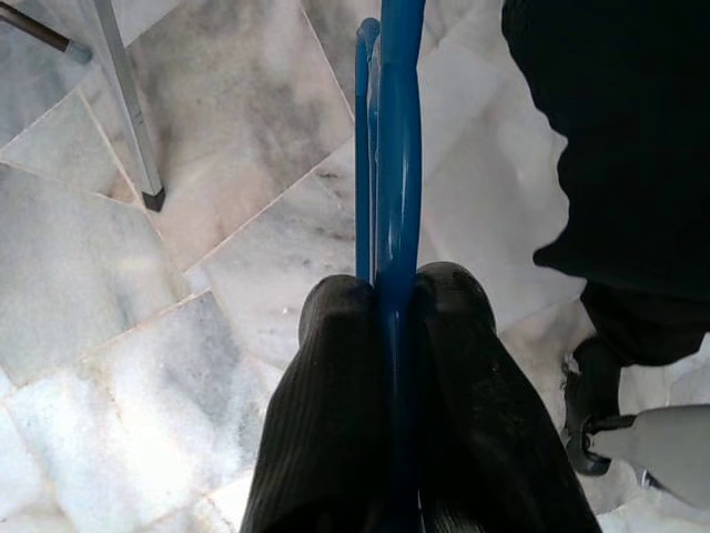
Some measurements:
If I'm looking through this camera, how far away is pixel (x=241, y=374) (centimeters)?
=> 65.7
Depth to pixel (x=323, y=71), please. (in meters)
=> 0.641
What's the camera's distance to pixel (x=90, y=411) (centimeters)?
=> 66.5
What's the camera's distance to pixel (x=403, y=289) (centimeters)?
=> 8.2
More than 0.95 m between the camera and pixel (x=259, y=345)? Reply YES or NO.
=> NO
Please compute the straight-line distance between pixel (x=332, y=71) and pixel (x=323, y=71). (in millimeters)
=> 13
